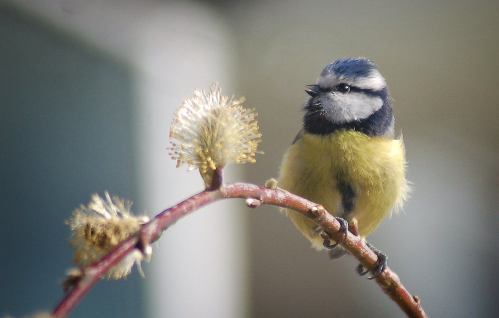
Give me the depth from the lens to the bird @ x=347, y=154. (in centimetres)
25.4 centimetres.
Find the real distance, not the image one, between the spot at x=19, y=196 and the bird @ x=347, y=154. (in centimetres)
15.6 centimetres.
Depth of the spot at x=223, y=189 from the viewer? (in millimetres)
160 millimetres.
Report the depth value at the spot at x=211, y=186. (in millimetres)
160 millimetres.
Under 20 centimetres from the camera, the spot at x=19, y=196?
No.
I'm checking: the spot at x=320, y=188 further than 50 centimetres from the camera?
No.
